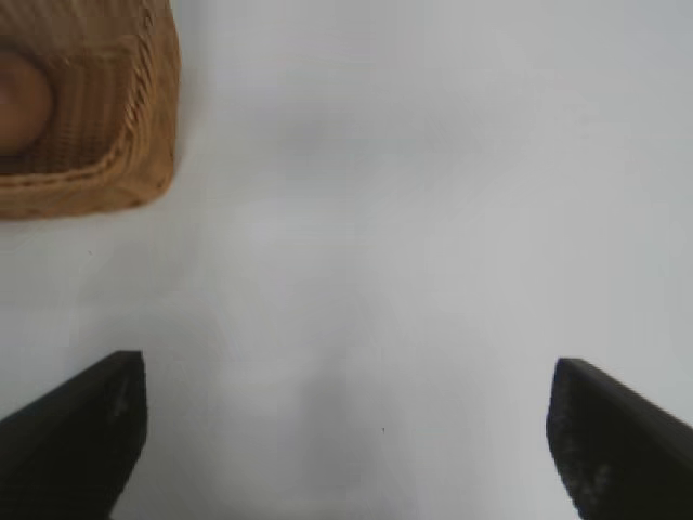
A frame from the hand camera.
**Question:** From the camera, how far is the basket at pixel (147, 164)? Roughly is fine.
**Answer:** approx. 0.32 m

**Question:** How far from the camera would you say the spot at pixel (627, 293) is? Roughly is fine.
**Answer:** approx. 0.33 m

**Question:** I need the actual distance from the basket at pixel (147, 164) to the spot at pixel (148, 235), not the on-screen one. Roughly is fine.
**Answer:** approx. 0.06 m

**Question:** Camera-to-spot at pixel (148, 235) range? Roughly is fine.
**Answer:** approx. 0.36 m

**Question:** If I'm looking through this camera, how far away is the spot at pixel (291, 38)? Roughly is fine.
**Answer:** approx. 0.39 m

